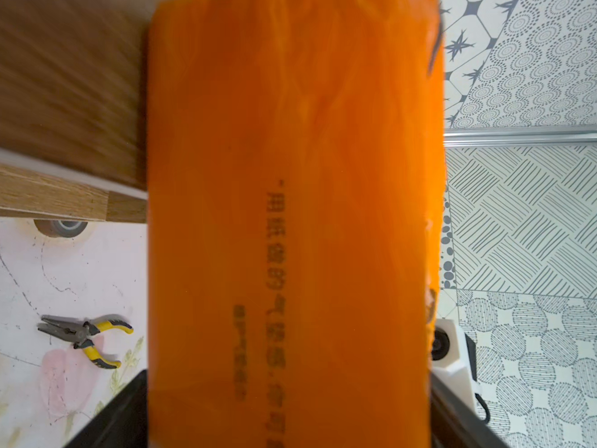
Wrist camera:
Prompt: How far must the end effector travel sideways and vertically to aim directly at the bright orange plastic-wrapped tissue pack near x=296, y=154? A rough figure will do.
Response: 0 cm to the right, then 7 cm up

